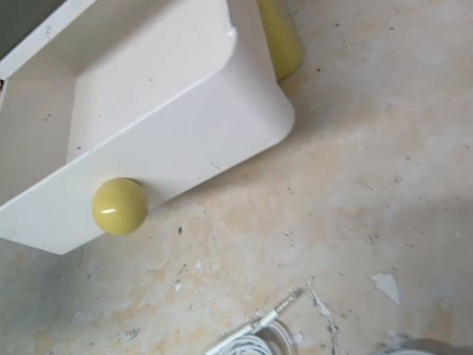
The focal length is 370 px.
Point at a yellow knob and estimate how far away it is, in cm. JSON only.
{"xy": [119, 200], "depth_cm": 18.8}
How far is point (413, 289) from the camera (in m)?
0.203
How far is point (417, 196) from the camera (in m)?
0.222
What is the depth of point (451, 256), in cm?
20.0
